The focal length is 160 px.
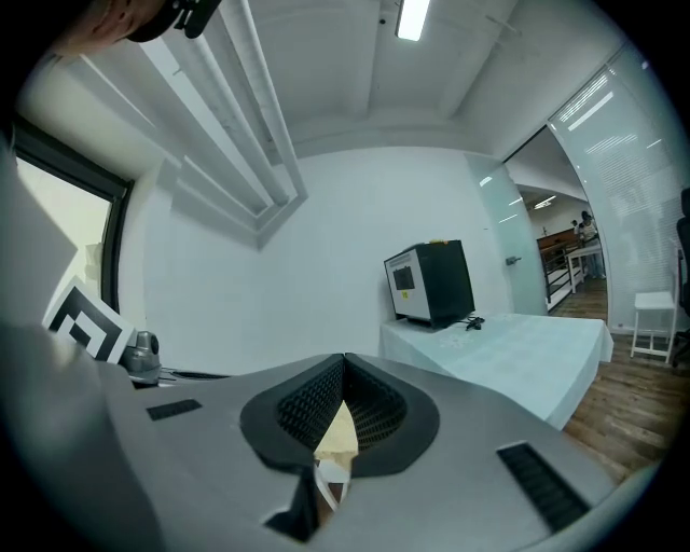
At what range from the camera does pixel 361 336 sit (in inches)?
51.24

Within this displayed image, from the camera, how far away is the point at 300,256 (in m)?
1.375

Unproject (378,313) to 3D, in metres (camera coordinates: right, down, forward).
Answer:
(0.291, 0.314, 1.319)

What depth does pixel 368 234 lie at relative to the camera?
138.4cm

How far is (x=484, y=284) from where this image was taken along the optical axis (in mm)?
1306

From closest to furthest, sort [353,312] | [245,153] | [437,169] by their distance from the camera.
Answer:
[245,153]
[353,312]
[437,169]

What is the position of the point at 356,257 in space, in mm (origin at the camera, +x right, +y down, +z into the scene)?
(104, -156, 1367)

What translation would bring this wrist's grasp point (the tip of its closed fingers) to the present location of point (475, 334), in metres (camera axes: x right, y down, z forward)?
(0.612, 0.219, 0.495)

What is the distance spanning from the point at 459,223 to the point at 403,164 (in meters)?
0.839

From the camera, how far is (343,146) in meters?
1.590

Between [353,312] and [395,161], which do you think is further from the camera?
[395,161]

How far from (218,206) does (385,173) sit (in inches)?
58.57

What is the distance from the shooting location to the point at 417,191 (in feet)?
4.654

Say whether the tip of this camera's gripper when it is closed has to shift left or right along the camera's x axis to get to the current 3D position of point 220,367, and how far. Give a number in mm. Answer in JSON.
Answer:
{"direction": "left", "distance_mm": 629}

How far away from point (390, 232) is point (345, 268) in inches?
20.39

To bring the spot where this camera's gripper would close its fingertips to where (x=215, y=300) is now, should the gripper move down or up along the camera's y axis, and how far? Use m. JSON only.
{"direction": "down", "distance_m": 0.083}

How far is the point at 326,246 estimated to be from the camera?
1380mm

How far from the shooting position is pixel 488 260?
52.35 inches

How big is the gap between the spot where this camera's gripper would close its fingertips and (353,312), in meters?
1.245

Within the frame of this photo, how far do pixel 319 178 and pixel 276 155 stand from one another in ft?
2.151

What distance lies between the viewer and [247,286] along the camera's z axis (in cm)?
111.4

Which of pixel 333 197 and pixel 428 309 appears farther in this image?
pixel 333 197

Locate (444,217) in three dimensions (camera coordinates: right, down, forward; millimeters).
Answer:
(979, -568, 1387)

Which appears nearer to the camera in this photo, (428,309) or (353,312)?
(428,309)

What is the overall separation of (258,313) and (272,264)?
1.440 feet

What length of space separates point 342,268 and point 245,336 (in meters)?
0.890

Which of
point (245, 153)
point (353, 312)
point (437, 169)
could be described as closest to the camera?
point (245, 153)
